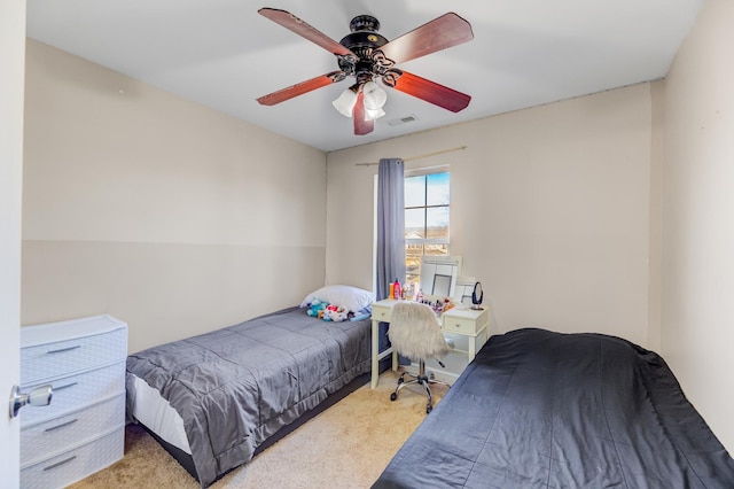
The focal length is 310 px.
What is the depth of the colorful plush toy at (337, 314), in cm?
303.3
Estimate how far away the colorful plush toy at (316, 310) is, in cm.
317.8
